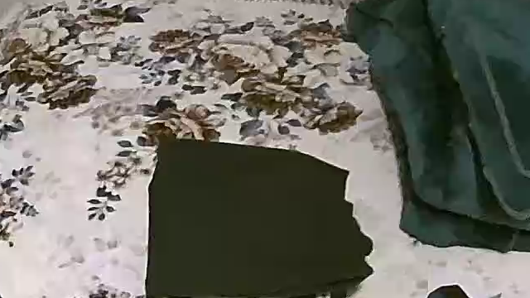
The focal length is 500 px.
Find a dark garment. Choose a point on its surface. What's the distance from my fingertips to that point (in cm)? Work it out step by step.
Where the fingertips would meet: at (214, 263), depth: about 13.1 cm
Dark garment: at (260, 223), depth: about 71.2 cm
Ahead = object depth - fingertip depth = 71.2 - 13.1 = 58.1 cm
Right of the fingertips: about 6.6 cm
Down from the fingertips: about 9.4 cm
Distance = sqrt(ahead^2 + right^2 + down^2) = sqrt(58.1^2 + 6.6^2 + 9.4^2) = 59.2 cm
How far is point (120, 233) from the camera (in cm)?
81.1
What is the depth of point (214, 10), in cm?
141.3
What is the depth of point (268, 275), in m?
0.654
